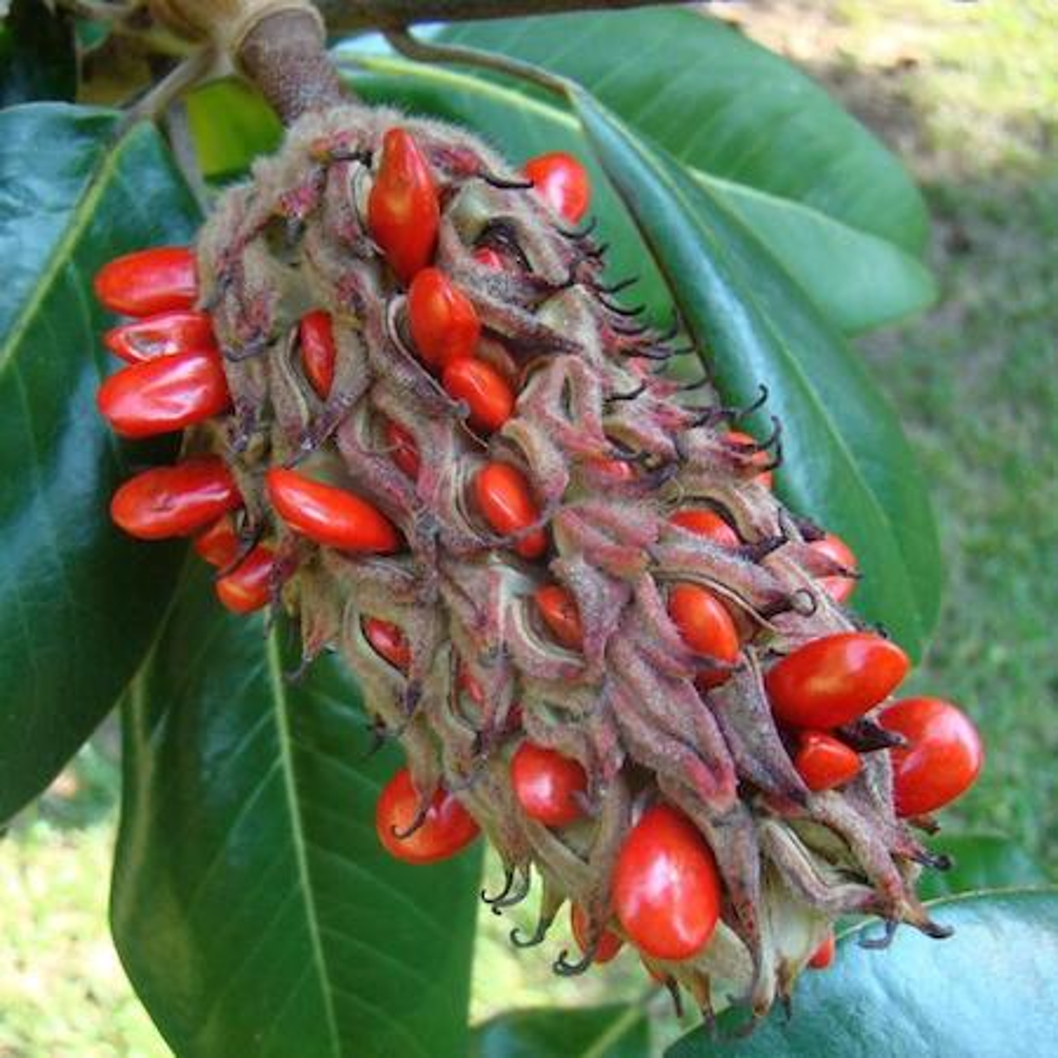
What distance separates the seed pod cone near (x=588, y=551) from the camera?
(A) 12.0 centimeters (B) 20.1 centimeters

B

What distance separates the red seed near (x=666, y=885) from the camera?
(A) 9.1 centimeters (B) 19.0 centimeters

B

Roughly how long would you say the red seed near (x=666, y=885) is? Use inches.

0.5 inches.

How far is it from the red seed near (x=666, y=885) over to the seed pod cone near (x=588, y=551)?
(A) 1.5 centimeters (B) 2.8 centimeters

B

